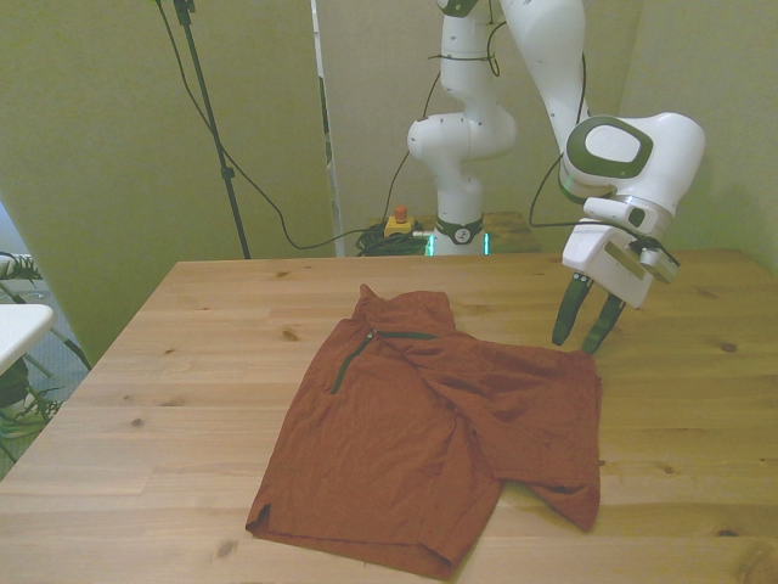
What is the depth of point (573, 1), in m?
0.676
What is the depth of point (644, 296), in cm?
71.8
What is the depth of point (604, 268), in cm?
63.3
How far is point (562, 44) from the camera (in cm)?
70.7
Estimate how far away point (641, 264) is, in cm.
68.9
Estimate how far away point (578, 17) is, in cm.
68.7
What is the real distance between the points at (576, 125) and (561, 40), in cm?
14.2
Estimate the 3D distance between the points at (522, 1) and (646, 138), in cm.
27.3
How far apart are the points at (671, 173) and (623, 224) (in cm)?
10.0
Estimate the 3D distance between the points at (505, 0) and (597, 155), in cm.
29.2
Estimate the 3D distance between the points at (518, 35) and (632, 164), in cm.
27.1
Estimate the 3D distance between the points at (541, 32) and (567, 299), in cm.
39.4
